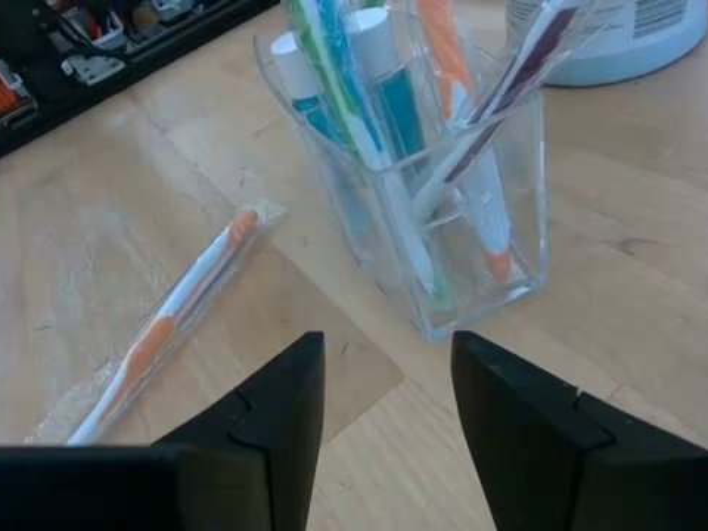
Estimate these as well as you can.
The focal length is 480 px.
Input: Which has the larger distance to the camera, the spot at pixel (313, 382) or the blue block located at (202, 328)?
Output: not visible
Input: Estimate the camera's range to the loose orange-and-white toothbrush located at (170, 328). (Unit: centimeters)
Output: around 22.4cm
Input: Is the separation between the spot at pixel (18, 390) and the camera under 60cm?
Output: yes
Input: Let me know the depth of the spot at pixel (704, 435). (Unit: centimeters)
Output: around 13.3cm
